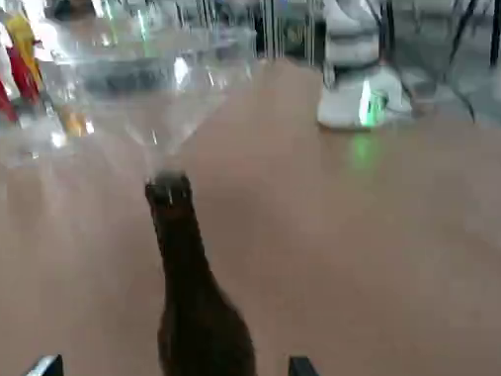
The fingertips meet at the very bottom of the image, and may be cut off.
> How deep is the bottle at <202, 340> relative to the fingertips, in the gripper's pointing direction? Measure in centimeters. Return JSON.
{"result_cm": 13.1}
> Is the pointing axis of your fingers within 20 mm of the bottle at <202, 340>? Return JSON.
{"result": false}
